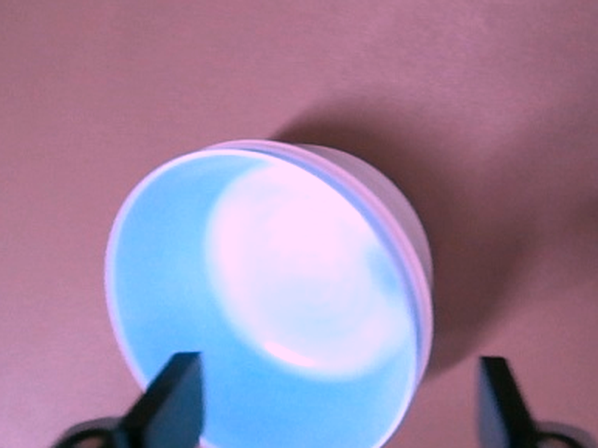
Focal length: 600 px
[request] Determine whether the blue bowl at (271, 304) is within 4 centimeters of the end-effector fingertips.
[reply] No
